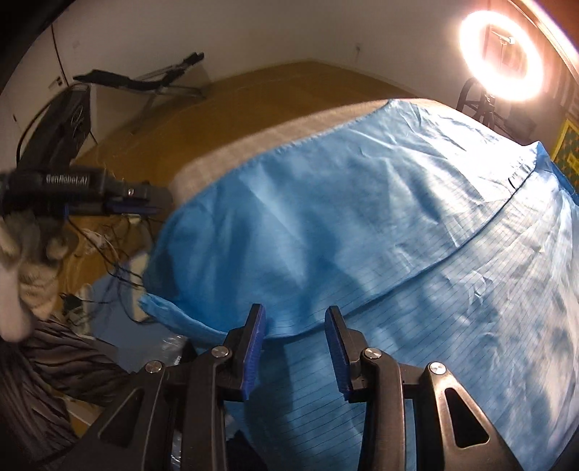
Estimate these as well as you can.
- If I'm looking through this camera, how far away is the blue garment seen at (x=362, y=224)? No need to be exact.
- 177 millimetres.
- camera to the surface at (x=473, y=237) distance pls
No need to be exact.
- 157 millimetres.
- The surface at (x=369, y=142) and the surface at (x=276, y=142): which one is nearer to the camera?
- The surface at (x=369, y=142).
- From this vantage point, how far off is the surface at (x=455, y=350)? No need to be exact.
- 112 millimetres.
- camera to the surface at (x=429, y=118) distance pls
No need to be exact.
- 298 millimetres.
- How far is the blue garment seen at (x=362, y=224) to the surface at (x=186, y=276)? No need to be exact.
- 147 millimetres.
